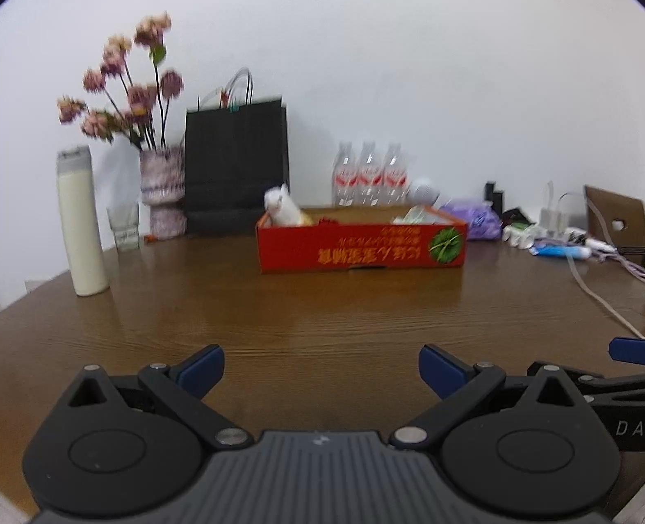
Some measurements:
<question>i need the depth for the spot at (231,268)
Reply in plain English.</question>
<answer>I'd say 470 millimetres.</answer>
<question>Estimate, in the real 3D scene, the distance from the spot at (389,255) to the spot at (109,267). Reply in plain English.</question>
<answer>Close to 516 millimetres.</answer>
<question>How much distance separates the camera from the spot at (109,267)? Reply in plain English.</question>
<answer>Looks like 493 millimetres.</answer>
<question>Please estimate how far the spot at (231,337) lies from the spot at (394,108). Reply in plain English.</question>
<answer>Around 711 millimetres.</answer>
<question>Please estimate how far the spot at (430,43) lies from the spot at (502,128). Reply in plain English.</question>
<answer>Looks like 324 millimetres.</answer>
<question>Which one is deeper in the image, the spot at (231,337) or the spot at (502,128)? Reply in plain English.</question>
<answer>It would be the spot at (502,128).</answer>
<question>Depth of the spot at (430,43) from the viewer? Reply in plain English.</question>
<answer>It's about 659 millimetres away.</answer>
